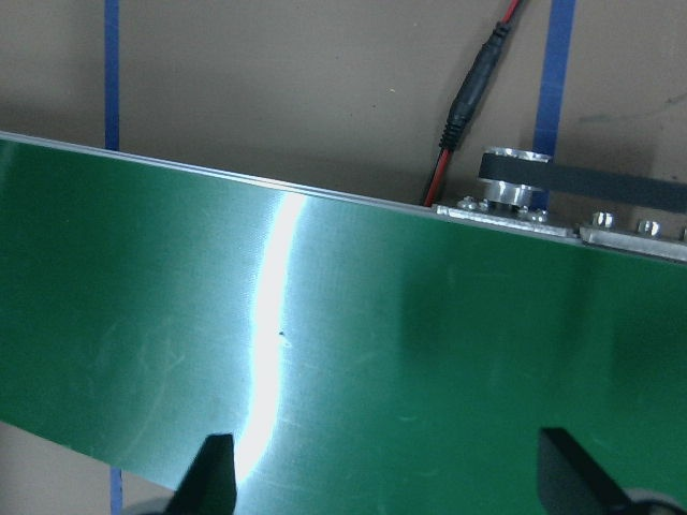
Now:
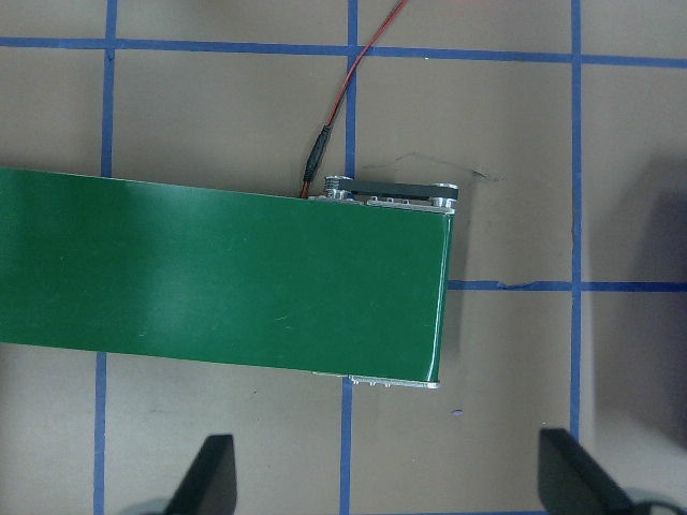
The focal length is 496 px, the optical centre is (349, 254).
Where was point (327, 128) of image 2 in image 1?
[505, 28]
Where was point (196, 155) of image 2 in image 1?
[245, 90]
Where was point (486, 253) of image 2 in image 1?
out of view
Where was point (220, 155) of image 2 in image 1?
[285, 90]
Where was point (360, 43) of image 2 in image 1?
out of view
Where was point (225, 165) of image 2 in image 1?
[294, 111]
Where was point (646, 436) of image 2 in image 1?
out of view
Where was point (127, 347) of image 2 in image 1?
[95, 447]
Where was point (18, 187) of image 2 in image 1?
out of view
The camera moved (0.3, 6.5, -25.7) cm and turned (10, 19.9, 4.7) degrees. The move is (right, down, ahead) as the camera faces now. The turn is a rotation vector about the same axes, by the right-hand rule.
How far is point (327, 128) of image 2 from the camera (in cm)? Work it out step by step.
In image 1: (505, 28)
Lens distortion: small
With the camera's turn undone = (505, 28) rotated by (-10, -19.9, -4.7) degrees = (310, 129)
Disparity in x = 310 − 327 = -17 px
Pixels from centre = 310 − 349 = -39 px
Depth = (focal length × move right − pixels from centre × move ahead) ÷ disparity = (496 × 0.3 − (-39) × (-25.7)) ÷ (-17) = (148.8 − 1002.3) ÷ (-17) = -853.5 ÷ (-17) = 50.2 cm
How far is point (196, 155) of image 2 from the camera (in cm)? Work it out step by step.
In image 1: (245, 90)
Lens distortion: small
With the camera's turn undone = (245, 90) rotated by (-10, -19.9, -4.7) degrees = (40, 183)
Disparity in x = 40 − 196 = -156 px
Pixels from centre = 40 − 349 = -309 px
Depth = (focal length × move right − pixels from centre × move ahead) ÷ disparity = (496 × 0.3 − (-309) × (-25.7)) ÷ (-156) = (148.8 − 7941.3) ÷ (-156) = -7792.5 ÷ (-156) = 50.0 cm
